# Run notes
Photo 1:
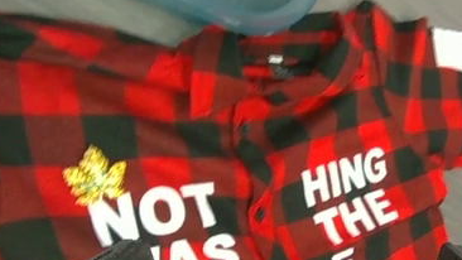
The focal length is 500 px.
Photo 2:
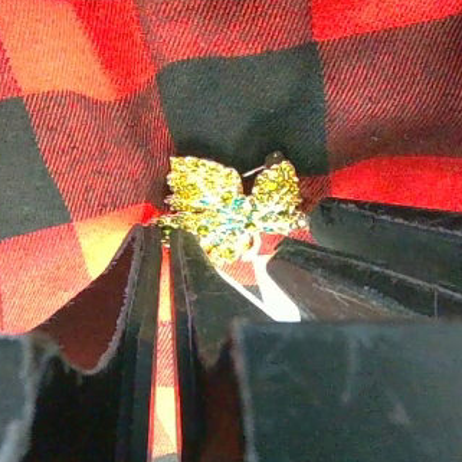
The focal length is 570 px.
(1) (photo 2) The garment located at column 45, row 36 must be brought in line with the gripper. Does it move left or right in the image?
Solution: Right.
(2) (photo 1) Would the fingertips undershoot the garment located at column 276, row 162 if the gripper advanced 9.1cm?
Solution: Yes.
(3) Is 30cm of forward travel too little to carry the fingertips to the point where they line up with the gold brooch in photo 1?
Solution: No.
